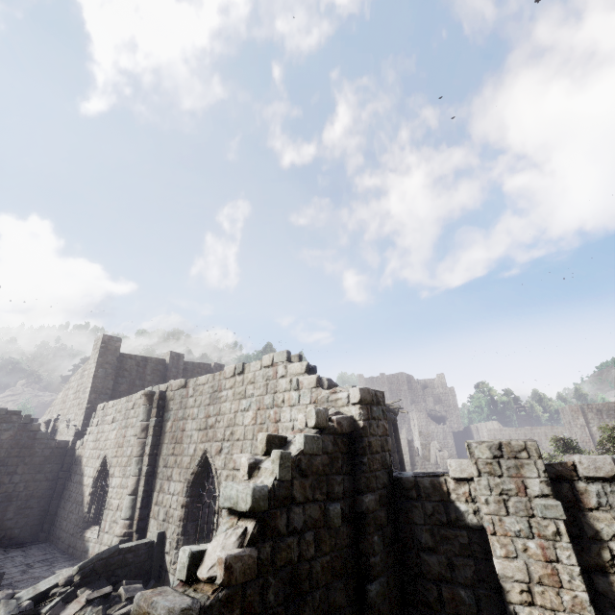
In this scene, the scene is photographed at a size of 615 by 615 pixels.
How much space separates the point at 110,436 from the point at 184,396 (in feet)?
21.1

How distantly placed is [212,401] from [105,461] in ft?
28.6

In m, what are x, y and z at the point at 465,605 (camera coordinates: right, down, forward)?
(3.09, 5.83, 6.01)

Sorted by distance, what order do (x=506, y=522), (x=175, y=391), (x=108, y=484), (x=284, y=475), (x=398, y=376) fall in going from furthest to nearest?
(x=398, y=376)
(x=108, y=484)
(x=175, y=391)
(x=506, y=522)
(x=284, y=475)

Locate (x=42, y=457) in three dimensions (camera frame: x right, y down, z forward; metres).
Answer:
(-14.95, 8.49, 17.36)

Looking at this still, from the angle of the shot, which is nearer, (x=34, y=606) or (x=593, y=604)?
(x=593, y=604)

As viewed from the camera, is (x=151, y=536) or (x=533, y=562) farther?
(x=151, y=536)

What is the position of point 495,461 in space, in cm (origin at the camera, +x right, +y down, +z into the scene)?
(386, 317, 631)

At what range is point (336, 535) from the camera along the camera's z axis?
230 inches

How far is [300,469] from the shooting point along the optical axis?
222 inches

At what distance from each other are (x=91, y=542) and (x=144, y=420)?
622 cm

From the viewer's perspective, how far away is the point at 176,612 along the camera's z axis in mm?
3508

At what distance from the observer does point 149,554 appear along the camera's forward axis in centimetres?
1012

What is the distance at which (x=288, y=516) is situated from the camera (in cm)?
514

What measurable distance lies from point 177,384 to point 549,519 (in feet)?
40.4

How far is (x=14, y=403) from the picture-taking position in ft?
203

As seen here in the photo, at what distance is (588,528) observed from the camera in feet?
18.7

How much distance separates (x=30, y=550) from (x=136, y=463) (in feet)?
29.7

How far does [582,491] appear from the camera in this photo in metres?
5.90

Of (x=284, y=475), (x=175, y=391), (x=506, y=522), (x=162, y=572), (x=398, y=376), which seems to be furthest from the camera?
(x=398, y=376)

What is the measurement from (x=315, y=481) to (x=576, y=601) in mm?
4708

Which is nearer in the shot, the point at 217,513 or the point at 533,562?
the point at 533,562

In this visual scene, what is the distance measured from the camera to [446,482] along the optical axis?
271 inches
